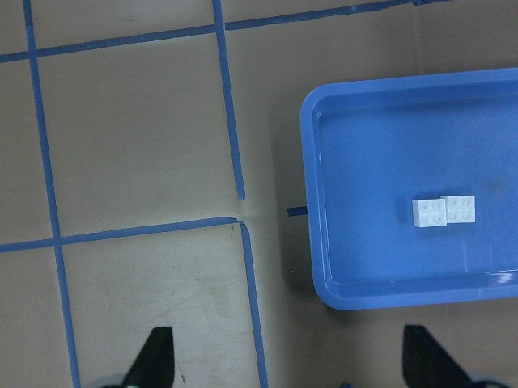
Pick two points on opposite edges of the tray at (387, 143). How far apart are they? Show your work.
Actual size ≈ 26.3 cm
Opposite edges: (407, 77), (425, 303)
Apparent size = √((425 − 407)² + (303 − 77)²) = 227 px
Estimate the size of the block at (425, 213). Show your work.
Actual size ≈ 3.5 cm
Opposite edges: (414, 214), (445, 212)
Apparent size = √((445 − 414)² + (214 − 212)²) = 31 px
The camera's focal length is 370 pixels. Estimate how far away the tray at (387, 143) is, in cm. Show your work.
Distance from the camera = focal length × actual size ÷ apparent size = 370 × 26.3 ÷ 227 = 42.9 cm
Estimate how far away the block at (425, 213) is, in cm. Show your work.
Distance from the camera = focal length × actual size ÷ apparent size = 370 × 3.5 ÷ 31 = 41.8 cm
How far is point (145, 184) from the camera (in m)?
0.472
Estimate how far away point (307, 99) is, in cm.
43.4
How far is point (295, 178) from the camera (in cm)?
46.7
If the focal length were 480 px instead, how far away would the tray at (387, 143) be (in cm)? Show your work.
Distance from the camera = focal length × actual size ÷ apparent size = 480 × 26.3 ÷ 227 = 55.6 cm
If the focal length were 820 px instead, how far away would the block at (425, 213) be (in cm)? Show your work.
Distance from the camera = focal length × actual size ÷ apparent size = 820 × 3.5 ÷ 31 = 92.6 cm
